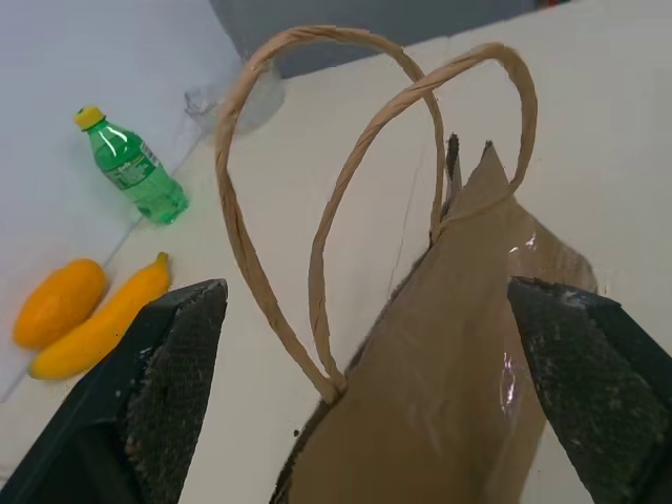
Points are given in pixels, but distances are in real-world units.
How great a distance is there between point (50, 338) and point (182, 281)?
0.503 feet

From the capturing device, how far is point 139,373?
0.203 feet

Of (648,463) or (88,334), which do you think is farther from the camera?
(88,334)

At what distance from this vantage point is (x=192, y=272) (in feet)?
1.49

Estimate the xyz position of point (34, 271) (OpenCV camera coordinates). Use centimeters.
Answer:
(-34.0, 1.8, 46.5)

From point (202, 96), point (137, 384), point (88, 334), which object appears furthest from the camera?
point (202, 96)

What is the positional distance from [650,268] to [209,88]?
0.68 metres

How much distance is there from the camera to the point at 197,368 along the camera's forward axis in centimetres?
8.3

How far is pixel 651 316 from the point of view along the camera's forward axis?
234 mm

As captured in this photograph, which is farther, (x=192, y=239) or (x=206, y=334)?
(x=192, y=239)

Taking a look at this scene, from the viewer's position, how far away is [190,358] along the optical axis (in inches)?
3.11

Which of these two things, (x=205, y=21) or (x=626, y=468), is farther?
(x=205, y=21)

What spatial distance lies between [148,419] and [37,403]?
1.501 ft

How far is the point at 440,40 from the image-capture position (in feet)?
1.93

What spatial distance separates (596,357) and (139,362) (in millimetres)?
75

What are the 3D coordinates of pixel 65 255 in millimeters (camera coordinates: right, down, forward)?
(-326, 0, 499)

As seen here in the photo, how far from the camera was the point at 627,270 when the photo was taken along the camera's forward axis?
256 millimetres

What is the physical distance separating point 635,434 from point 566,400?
0.02 m

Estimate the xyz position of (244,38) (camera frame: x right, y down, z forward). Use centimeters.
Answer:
(-16.5, -39.5, 74.7)

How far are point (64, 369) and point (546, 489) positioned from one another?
426mm

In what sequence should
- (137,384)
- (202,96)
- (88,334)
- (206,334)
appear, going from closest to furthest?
(137,384), (206,334), (88,334), (202,96)

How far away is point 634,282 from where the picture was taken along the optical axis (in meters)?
0.25

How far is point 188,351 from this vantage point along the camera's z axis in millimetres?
78
